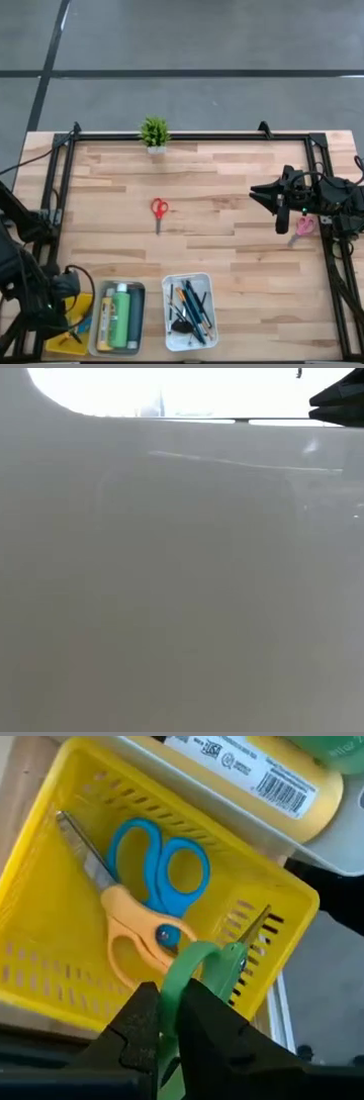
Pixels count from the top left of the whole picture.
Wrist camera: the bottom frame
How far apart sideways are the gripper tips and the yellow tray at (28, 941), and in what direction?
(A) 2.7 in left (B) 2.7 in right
A
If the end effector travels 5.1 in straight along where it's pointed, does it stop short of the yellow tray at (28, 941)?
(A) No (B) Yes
A
